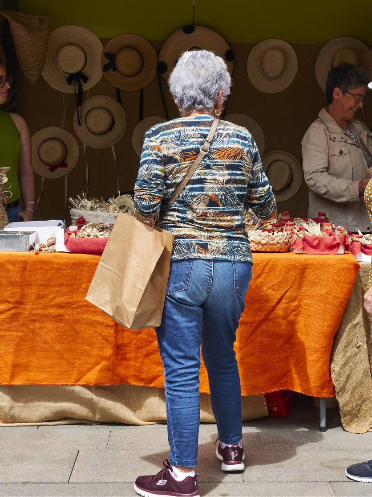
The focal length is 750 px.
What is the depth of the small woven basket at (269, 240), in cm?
369.3
